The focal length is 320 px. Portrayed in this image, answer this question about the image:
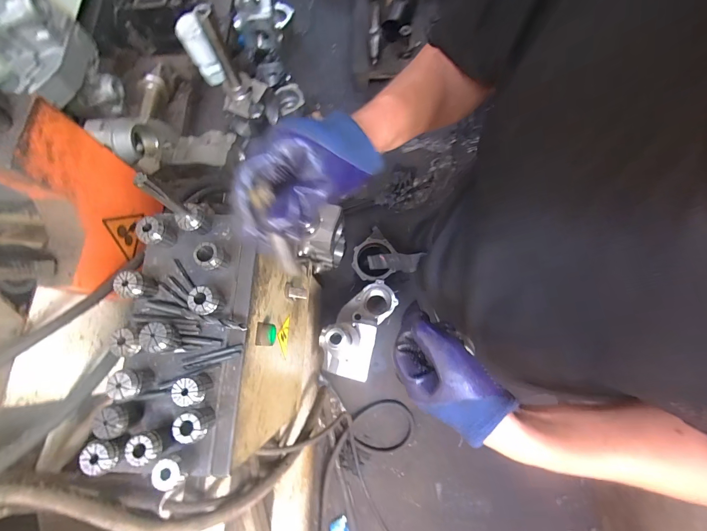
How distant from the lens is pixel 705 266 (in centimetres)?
16.5

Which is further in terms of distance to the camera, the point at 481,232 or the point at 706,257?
the point at 481,232

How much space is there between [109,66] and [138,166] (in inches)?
33.81

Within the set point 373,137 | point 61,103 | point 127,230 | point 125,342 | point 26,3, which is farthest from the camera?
point 61,103

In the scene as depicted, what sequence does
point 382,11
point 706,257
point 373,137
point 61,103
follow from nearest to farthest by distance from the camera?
1. point 706,257
2. point 373,137
3. point 61,103
4. point 382,11

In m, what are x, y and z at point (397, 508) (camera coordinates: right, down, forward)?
(0.163, 0.900, 1.203)

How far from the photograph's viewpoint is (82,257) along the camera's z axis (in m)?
0.442

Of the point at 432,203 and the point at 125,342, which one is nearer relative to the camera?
the point at 125,342

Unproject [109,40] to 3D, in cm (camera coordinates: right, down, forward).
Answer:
(-87.1, -80.2, 115.7)

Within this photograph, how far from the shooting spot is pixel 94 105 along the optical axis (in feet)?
3.397

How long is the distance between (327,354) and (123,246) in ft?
1.936

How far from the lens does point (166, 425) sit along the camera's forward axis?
355 mm

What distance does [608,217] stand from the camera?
0.651 ft

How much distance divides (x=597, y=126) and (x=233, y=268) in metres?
0.373

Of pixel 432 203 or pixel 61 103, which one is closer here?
pixel 61 103

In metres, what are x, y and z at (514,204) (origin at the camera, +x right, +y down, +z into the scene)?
(0.132, -0.050, 0.266)

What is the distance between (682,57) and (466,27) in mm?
196

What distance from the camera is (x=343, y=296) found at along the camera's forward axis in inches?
53.06

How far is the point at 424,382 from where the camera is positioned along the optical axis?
1.039 feet

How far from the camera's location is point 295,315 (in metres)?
0.627

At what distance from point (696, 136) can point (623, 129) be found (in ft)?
0.105

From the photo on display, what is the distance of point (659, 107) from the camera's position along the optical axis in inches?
6.42

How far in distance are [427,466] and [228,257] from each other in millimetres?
1197
